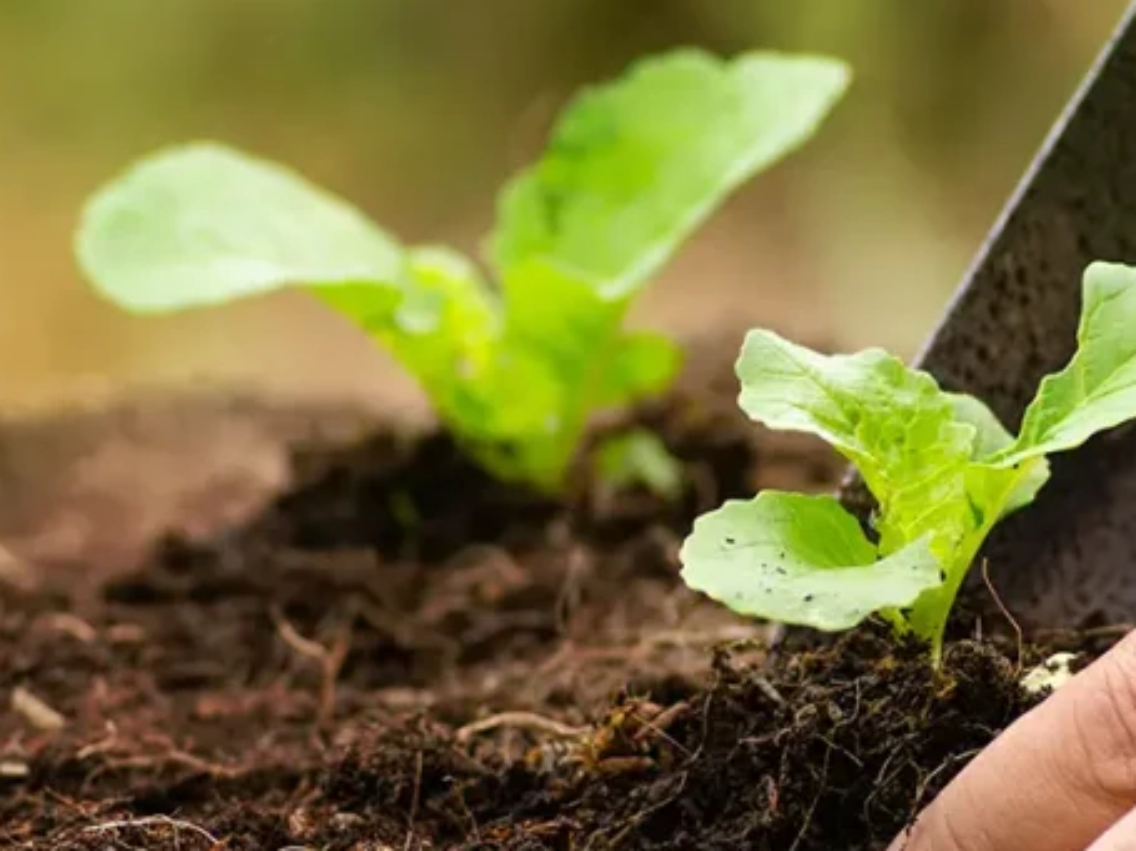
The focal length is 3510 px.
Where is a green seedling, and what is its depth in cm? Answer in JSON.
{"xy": [535, 250], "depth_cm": 48.0}
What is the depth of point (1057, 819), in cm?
34.0
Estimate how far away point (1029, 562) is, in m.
0.41
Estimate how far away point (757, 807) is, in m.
0.36
